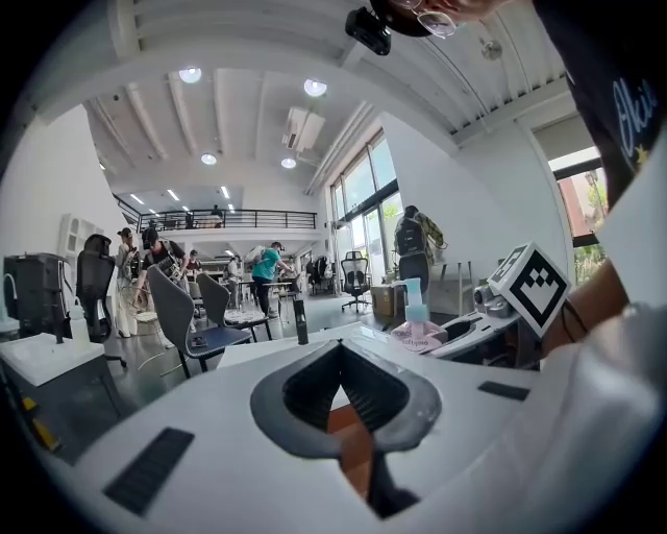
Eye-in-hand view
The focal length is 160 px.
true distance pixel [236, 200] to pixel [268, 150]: 2.50 m
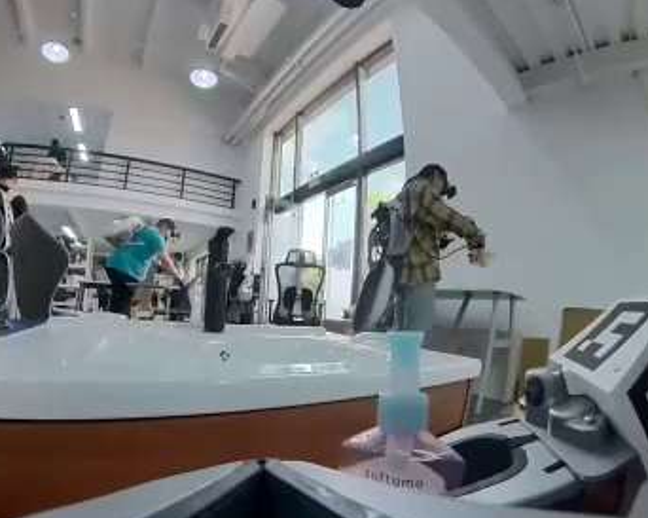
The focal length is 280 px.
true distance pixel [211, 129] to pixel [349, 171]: 4.10 m
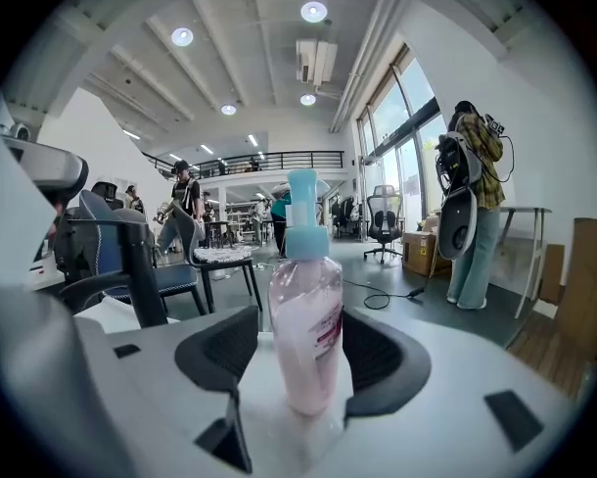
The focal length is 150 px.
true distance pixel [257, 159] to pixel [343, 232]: 4.67 m
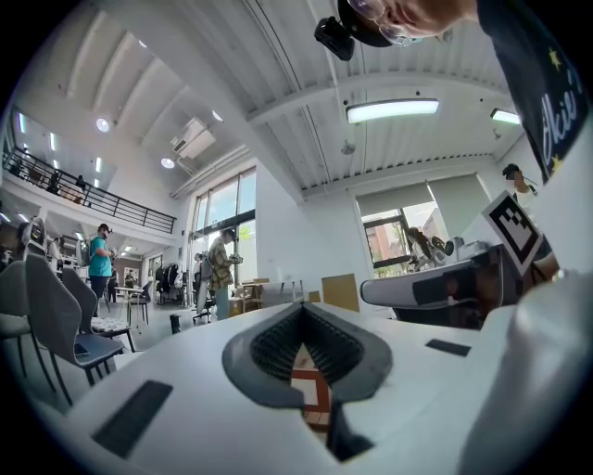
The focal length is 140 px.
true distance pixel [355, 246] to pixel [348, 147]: 1.67 m
